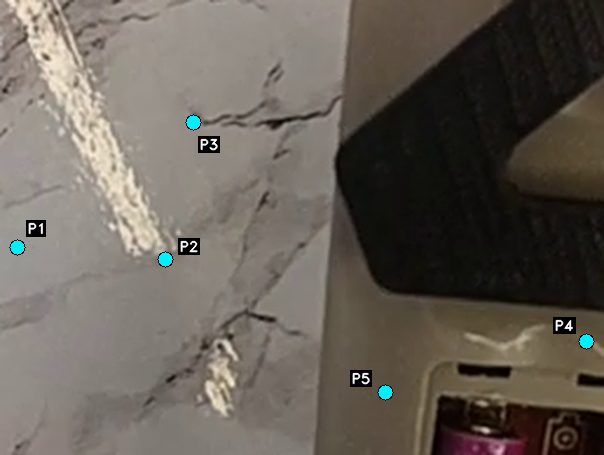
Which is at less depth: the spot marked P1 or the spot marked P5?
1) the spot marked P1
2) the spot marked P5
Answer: 2) the spot marked P5
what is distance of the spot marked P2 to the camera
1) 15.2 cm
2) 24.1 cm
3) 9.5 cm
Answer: 1) 15.2 cm
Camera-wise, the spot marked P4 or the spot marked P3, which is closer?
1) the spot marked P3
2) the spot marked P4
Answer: 2) the spot marked P4
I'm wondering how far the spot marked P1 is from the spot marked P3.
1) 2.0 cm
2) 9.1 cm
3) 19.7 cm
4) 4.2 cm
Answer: 4) 4.2 cm
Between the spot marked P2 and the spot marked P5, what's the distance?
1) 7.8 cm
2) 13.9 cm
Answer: 1) 7.8 cm
